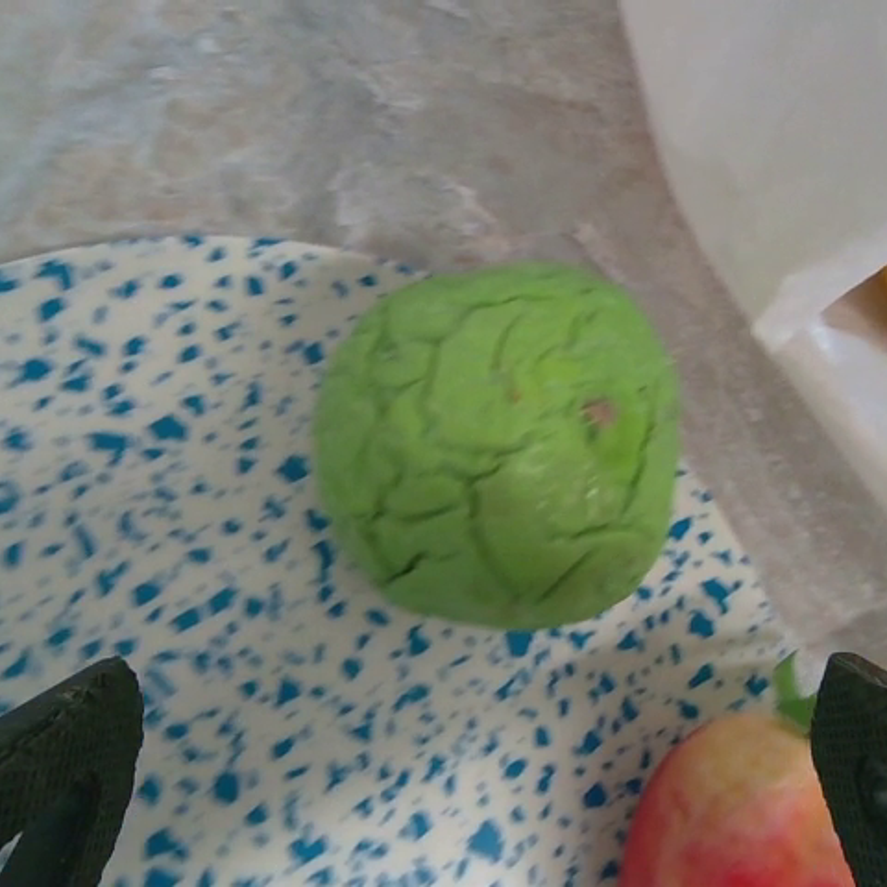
Prompt: what's the side-to-side gap from the fingers to the speckled plate at 84,479
Use inches. Roughly is fine.
Response: 3 left

